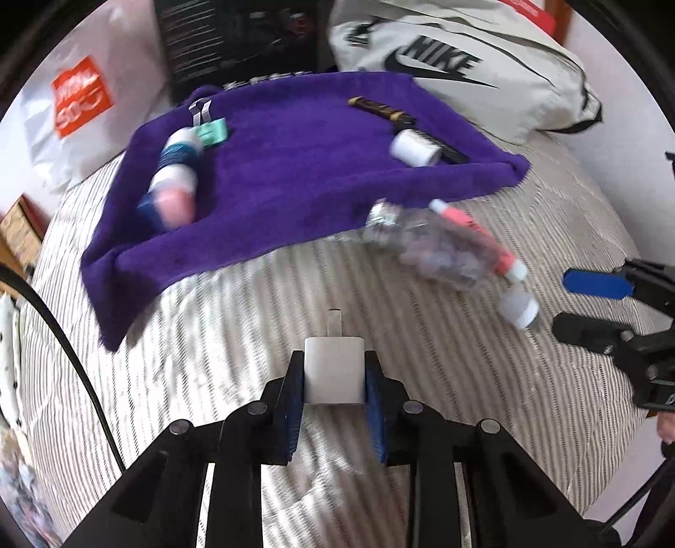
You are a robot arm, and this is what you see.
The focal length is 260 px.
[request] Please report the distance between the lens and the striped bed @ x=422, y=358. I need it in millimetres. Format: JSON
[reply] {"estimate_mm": 137}
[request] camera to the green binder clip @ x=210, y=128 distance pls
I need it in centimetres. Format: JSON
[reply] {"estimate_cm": 19.7}
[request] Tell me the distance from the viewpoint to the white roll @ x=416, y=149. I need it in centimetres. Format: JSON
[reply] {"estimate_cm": 17.4}
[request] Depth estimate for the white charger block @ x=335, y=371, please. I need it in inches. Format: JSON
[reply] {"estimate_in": 4.0}
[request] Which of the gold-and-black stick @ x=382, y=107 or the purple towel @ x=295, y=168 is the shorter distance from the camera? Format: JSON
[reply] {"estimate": "purple towel"}
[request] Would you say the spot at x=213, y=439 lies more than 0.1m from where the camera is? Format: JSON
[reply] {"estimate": false}
